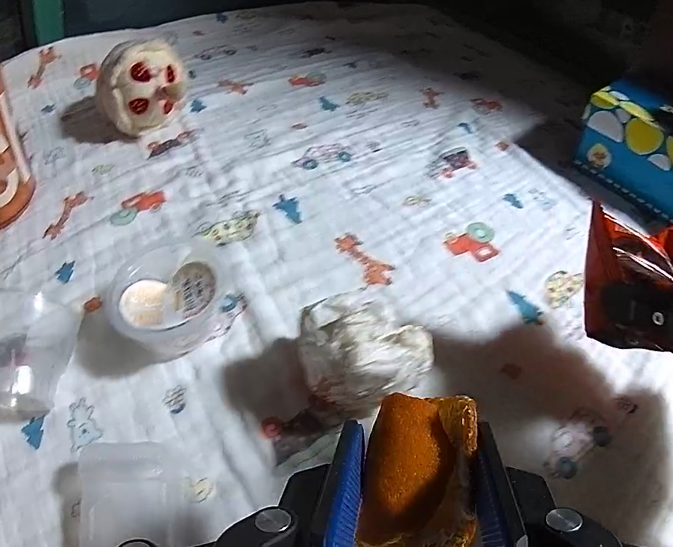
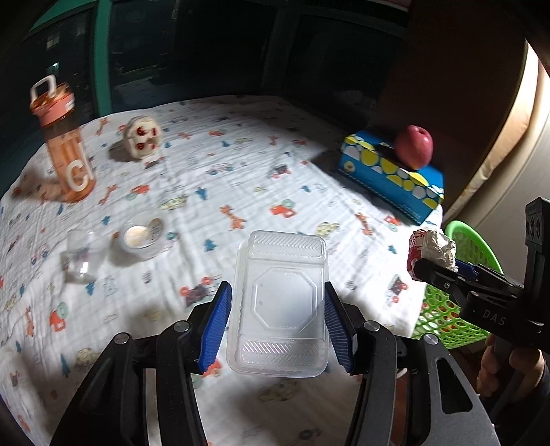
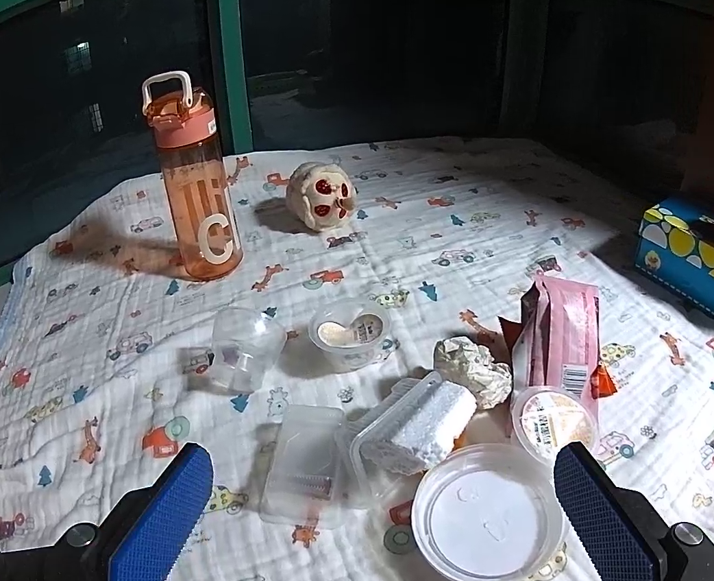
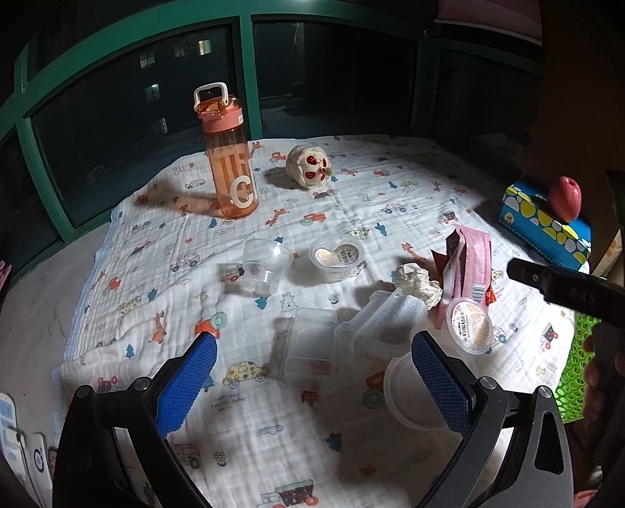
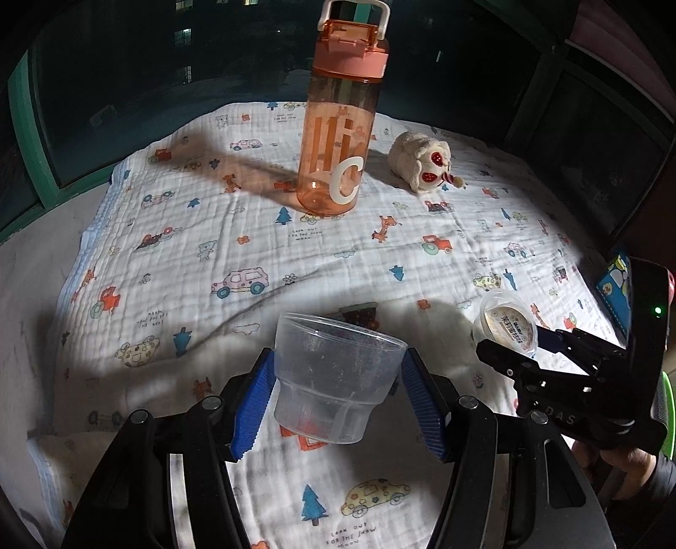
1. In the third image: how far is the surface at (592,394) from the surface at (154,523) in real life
Roughly 310 millimeters
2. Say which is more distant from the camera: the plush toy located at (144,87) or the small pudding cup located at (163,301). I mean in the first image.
The plush toy
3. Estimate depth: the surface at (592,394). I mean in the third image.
Roughly 284 millimeters
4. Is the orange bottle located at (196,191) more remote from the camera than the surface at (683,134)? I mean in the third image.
Nope
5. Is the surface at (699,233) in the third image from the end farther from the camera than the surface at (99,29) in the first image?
Nope
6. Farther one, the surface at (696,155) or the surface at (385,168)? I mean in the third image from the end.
The surface at (385,168)
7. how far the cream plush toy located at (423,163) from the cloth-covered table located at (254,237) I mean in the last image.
Roughly 236 millimeters
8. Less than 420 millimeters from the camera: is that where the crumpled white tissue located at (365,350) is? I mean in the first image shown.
Yep
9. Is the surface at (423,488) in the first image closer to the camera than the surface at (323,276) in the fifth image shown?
Yep
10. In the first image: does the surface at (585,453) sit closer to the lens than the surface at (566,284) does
Yep
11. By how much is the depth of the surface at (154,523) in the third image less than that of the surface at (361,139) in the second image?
296 millimeters
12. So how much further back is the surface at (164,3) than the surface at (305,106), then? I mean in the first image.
Roughly 81 millimeters
